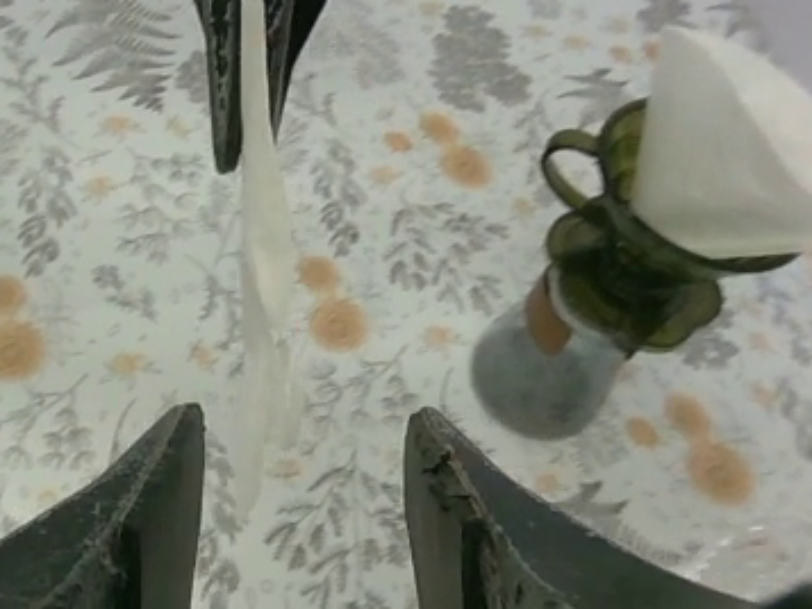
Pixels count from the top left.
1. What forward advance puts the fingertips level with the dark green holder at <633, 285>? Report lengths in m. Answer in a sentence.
Ignoring sideways offset, the dark green holder at <633, 285> is ahead of the fingertips along the gripper's axis by 0.219 meters.
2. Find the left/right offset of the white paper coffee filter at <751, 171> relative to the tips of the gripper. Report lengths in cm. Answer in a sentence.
The side-to-side move that centers the gripper on the white paper coffee filter at <751, 171> is 18.7 centimeters to the right.
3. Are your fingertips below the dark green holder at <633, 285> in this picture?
Yes.
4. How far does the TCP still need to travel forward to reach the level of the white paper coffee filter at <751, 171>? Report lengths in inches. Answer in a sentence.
Looking down the gripper's axis, the fingertips are behind the white paper coffee filter at <751, 171> by 7.9 inches.
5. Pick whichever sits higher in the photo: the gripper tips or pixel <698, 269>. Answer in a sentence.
Pixel <698, 269> is higher in the photo.
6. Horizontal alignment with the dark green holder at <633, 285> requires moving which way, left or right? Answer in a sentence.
From the hand's current position, the dark green holder at <633, 285> is to the right.
